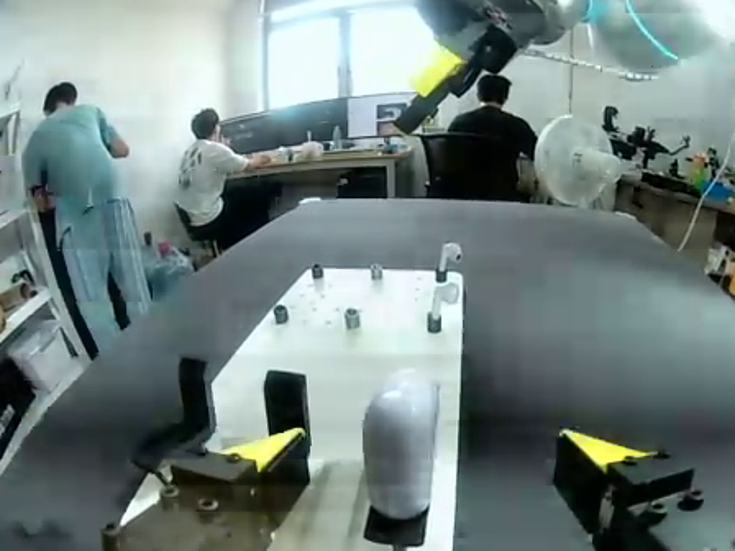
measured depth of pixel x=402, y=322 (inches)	10
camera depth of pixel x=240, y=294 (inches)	14
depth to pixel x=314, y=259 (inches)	16
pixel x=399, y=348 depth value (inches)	9
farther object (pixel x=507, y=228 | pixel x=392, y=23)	pixel x=392, y=23
